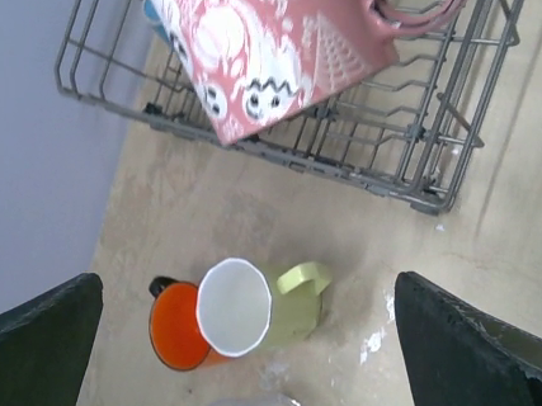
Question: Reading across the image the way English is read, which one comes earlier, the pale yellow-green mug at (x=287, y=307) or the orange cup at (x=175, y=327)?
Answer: The orange cup

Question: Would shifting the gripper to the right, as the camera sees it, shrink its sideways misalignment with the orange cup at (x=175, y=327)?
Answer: No

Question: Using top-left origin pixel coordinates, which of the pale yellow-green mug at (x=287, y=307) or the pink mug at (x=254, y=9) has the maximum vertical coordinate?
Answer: The pale yellow-green mug

